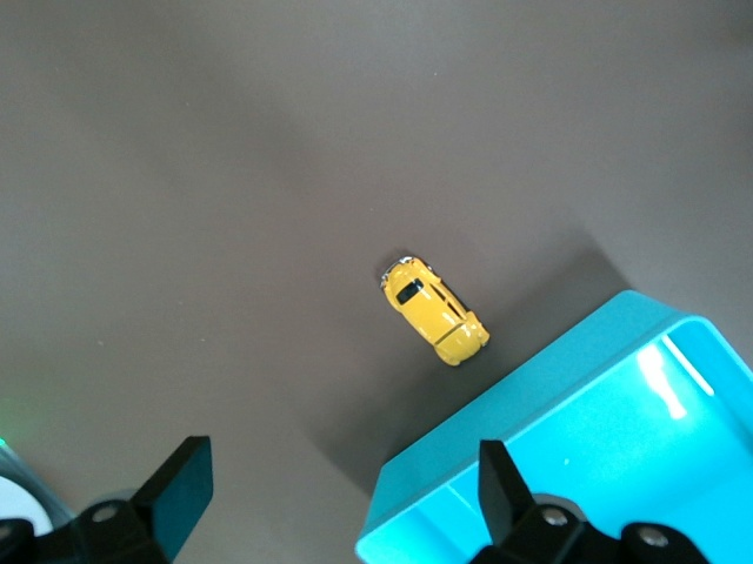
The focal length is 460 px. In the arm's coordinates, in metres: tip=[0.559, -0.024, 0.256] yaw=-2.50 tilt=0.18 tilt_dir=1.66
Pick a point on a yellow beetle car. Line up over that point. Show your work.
Yellow beetle car: at (417, 293)
Where the gripper would land: (390, 277)
Offset right in the image ~ 0.023 m
Offset up in the image ~ -0.009 m
Image right, in the arm's axes = (cos(yaw), sin(yaw)) = (cos(-2.50), sin(-2.50)) = (-0.801, -0.598)
Image up, in the arm's axes = (-sin(yaw), cos(yaw)) = (0.598, -0.801)
Move = offset right * image right + offset up * image up = 0.023 * (-0.801, -0.598) + (-0.009) * (0.598, -0.801) = (-0.024, -0.007) m
Target = tip + move = (0.559, -0.024) + (-0.024, -0.007) = (0.535, -0.031) m
Distance to move = sqrt((-0.024)**2 + (-0.007)**2) = 0.025 m
Lined up already (within 0.02 m)? 0.025 >= 0.02, so no
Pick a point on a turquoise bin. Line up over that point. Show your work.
Turquoise bin: at (626, 422)
Where the gripper would land: (390, 277)
Offset right in the image ~ 0.223 m
Offset up in the image ~ -0.141 m
Image right, in the arm's axes = (cos(yaw), sin(yaw)) = (cos(-2.50), sin(-2.50)) = (-0.801, -0.598)
Image up, in the arm's axes = (-sin(yaw), cos(yaw)) = (0.598, -0.801)
Move = offset right * image right + offset up * image up = 0.223 * (-0.801, -0.598) + (-0.141) * (0.598, -0.801) = (-0.263, -0.020) m
Target = tip + move = (0.559, -0.024) + (-0.263, -0.020) = (0.296, -0.044) m
Distance to move = sqrt((-0.263)**2 + (-0.020)**2) = 0.264 m
Lined up already (within 0.02 m)? 0.264 >= 0.02, so no
